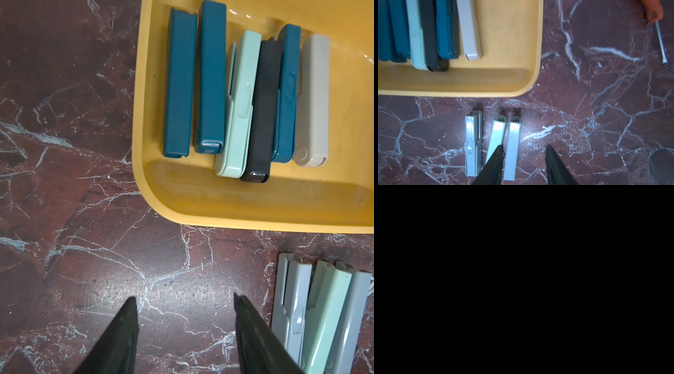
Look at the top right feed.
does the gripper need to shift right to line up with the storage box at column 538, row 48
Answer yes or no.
Yes.
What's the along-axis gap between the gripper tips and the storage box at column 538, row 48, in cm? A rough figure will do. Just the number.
13
